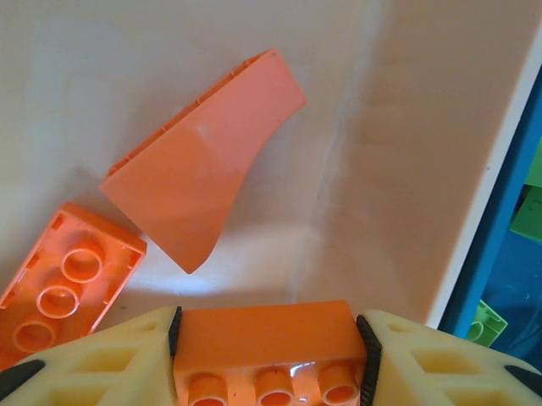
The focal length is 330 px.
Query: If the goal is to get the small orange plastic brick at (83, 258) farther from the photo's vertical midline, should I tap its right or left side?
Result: right
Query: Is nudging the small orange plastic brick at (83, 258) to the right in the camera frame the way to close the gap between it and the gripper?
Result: yes
